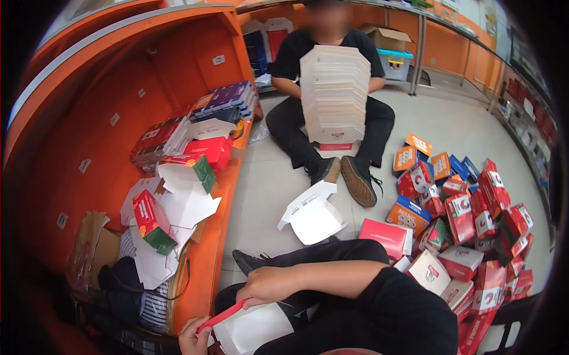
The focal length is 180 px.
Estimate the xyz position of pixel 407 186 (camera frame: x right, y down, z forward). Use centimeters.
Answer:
(54.1, 1.0, 67.5)

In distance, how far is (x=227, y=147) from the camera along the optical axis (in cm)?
61.6

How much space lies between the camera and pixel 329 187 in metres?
0.70

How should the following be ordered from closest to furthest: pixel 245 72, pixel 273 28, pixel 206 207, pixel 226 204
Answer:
1. pixel 206 207
2. pixel 226 204
3. pixel 245 72
4. pixel 273 28

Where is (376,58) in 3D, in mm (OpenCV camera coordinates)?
(468, -637, 681)

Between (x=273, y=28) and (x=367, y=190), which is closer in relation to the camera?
(x=367, y=190)

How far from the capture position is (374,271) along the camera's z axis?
29.3 centimetres

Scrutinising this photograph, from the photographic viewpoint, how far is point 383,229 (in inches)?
21.93

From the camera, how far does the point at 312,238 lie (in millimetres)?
662

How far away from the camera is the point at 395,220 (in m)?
0.64

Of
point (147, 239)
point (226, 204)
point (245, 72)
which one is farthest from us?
point (245, 72)

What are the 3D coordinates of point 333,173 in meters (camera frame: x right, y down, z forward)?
(0.219, -0.047, 0.803)

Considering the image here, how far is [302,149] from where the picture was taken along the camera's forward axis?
0.90 m

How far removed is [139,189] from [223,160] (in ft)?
1.86

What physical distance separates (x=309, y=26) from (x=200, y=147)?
745mm

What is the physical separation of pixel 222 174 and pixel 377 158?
29.06 inches

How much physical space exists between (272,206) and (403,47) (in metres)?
1.55

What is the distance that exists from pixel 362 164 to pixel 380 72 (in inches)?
20.37

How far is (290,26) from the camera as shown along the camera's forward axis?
125.0 cm

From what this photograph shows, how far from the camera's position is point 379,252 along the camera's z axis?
0.44 metres

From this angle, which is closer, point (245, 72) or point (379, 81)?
point (379, 81)

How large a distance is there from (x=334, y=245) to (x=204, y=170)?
1.457ft

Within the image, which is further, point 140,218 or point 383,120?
point 383,120
